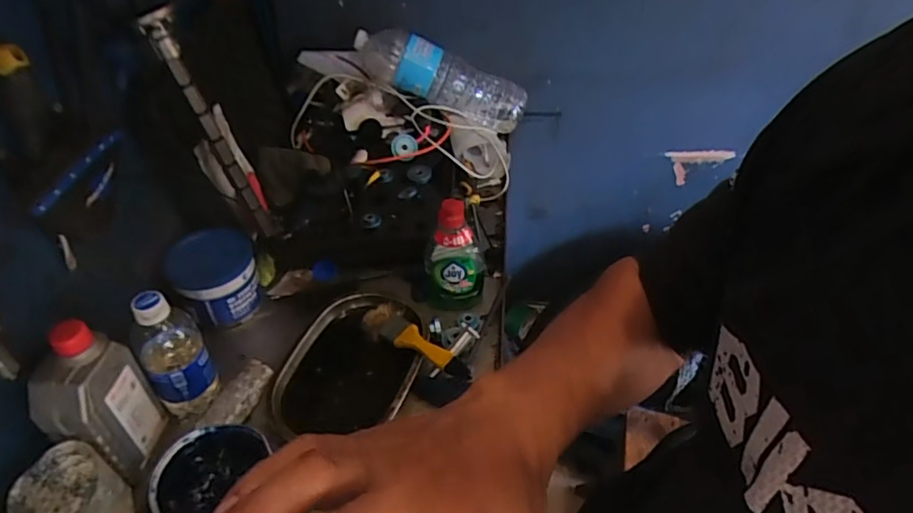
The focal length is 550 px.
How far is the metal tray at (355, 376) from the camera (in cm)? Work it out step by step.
Opposite edges: (281, 369), (420, 368)
Actual span parallel to the image plane ~ 16.6 cm
Apparent span = sqrt((420 - 281)**2 + (369 - 368)**2) = 139 px
Distance = focal length * actual span / apparent span = 550 * 16.6 / 139 = 65.7 cm
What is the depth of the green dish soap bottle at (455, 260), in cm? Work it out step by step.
Opposite edges: (446, 198), (465, 309)
Actual span parallel to the image plane ~ 14.0 cm
Apparent span = sqrt((465 - 446)**2 + (309 - 198)**2) = 113 px
Distance = focal length * actual span / apparent span = 550 * 14.0 / 113 = 68.1 cm
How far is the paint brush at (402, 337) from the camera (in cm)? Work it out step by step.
Opposite edges: (372, 308), (444, 368)
Actual span parallel to the image plane ~ 11.3 cm
Apparent span = sqrt((444 - 372)**2 + (368 - 308)**2) = 94 px
Distance = focal length * actual span / apparent span = 550 * 11.3 / 94 = 66.1 cm
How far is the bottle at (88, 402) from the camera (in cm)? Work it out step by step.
Opposite edges: (40, 364), (161, 434)
Actual span parallel to the image plane ~ 13.4 cm
Apparent span = sqrt((161 - 40)**2 + (434 - 364)**2) = 140 px
Distance = focal length * actual span / apparent span = 550 * 13.4 / 140 = 52.6 cm
